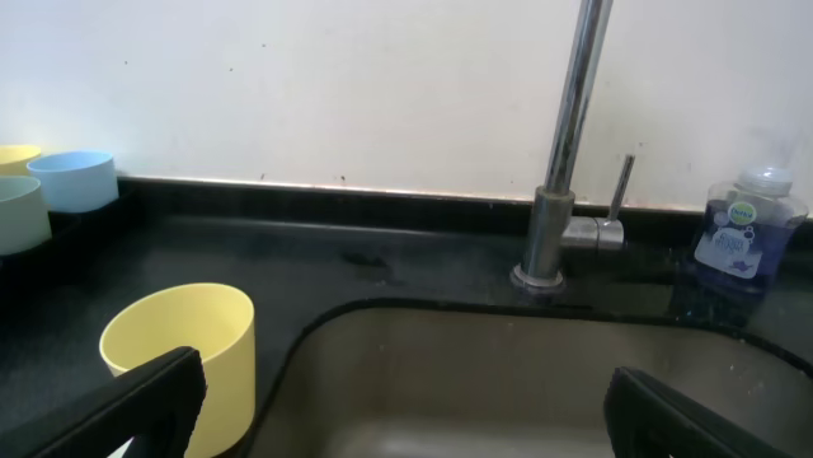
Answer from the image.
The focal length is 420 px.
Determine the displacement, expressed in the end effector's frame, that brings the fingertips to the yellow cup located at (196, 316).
left by 13.8 cm, down by 9.8 cm, forward by 13.9 cm
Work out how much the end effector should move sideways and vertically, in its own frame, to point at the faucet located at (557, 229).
right by 14.0 cm, down by 10.8 cm
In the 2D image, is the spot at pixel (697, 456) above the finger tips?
no
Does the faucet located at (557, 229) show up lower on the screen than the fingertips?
no
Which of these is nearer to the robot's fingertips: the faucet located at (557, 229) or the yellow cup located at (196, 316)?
yellow cup
